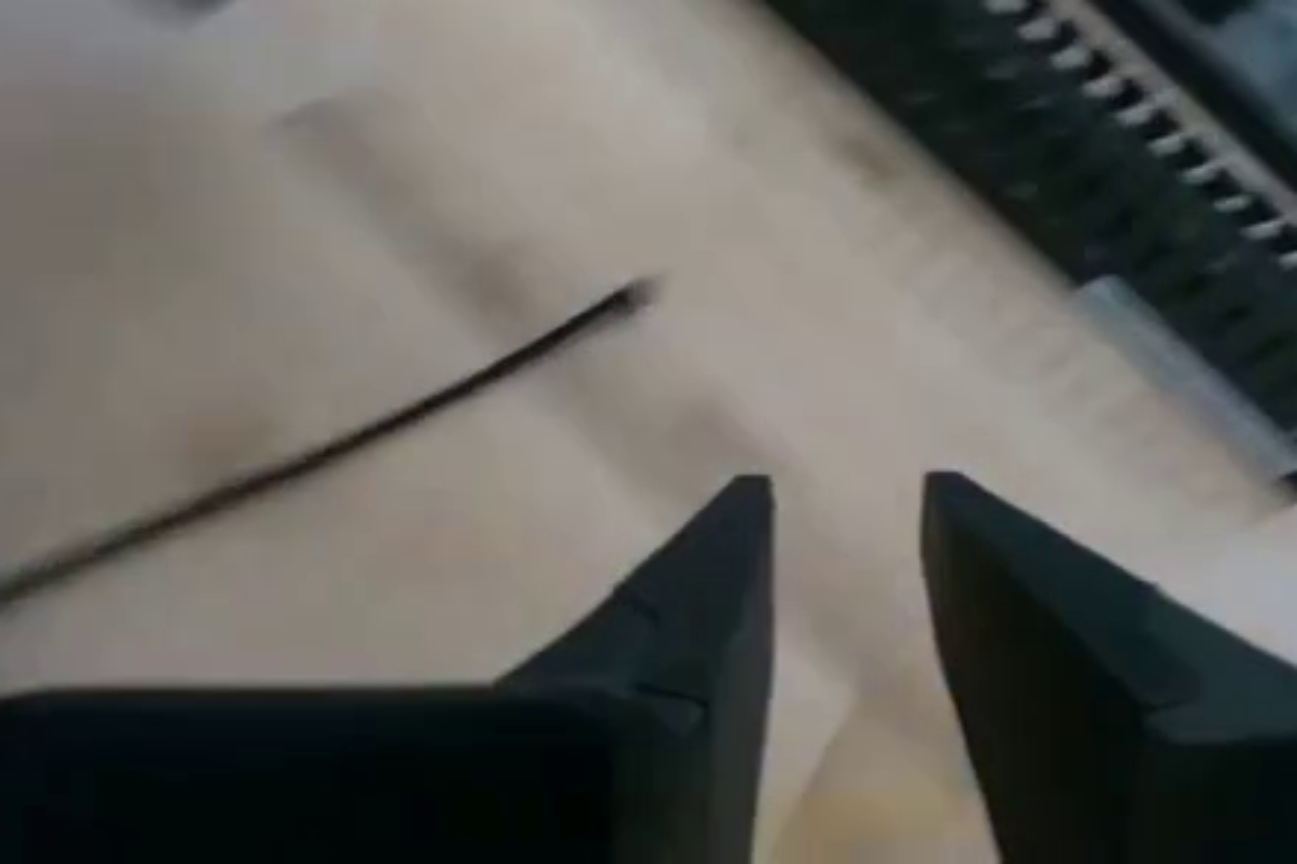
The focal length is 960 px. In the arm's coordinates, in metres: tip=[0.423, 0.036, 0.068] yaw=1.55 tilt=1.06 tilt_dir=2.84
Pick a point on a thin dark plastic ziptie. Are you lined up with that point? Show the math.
Thin dark plastic ziptie: pixel (95, 552)
Spot straight below the gripper: (626, 687)
Error right in the image ≈ -0.084 m
Error up in the image ≈ 0.007 m
Image right, in the arm's axes = (cos(yaw), sin(yaw)) = (cos(1.55), sin(1.55)) = (0.021, 1.000)
Image up, in the arm's axes = (-sin(yaw), cos(yaw)) = (-1.000, 0.021)
Move = error right × image right + error up × image up = -0.084 × (0.021, 1.000) + 0.007 × (-1.000, 0.021) = (-0.009, -0.084) m
Goal = tip + move = (0.423, 0.036) + (-0.009, -0.084) = (0.414, -0.048) m
Length of the move = √((-0.009)² + (-0.084)²) = 0.084 m
Lined up (within 0.02 m)? 0.084 ≥ 0.02, so no
